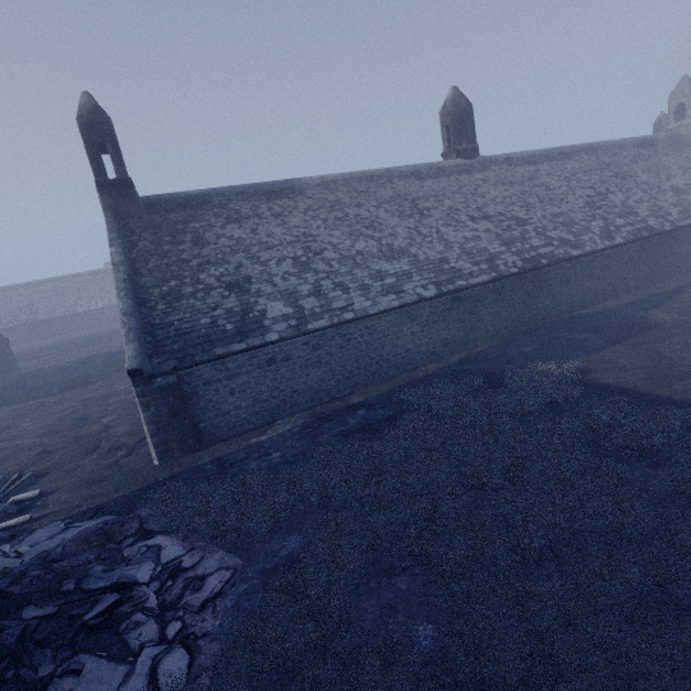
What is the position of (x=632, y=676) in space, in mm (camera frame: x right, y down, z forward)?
(3263, 3750, 4623)

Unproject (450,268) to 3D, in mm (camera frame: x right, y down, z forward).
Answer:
(4639, -3397, 17945)

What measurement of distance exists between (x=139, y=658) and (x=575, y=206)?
2659 centimetres

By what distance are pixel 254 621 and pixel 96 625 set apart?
2.78 meters

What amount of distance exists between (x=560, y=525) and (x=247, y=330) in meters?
10.8

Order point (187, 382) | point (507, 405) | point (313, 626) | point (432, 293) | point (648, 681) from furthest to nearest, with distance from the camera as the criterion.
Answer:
point (432, 293) → point (187, 382) → point (507, 405) → point (313, 626) → point (648, 681)

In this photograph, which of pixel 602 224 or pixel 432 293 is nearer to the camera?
pixel 432 293

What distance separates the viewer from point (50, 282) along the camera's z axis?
6763 cm

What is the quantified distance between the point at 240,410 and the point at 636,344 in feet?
48.2

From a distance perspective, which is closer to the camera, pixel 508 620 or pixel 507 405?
pixel 508 620

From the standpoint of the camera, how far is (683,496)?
7.18 metres

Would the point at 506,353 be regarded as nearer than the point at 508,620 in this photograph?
No

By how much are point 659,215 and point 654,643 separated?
26.5 m

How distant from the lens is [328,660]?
18.4 ft

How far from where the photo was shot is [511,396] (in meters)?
12.5

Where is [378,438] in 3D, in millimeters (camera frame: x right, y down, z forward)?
(978, 2718, 11962)

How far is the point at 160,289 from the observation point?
1483cm

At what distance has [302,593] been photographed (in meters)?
6.63

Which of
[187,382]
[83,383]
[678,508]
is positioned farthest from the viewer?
[83,383]

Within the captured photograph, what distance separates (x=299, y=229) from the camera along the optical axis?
708 inches

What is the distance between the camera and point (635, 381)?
40.2 feet

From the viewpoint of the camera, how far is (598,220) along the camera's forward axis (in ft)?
73.4

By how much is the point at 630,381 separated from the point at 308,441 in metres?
10.0
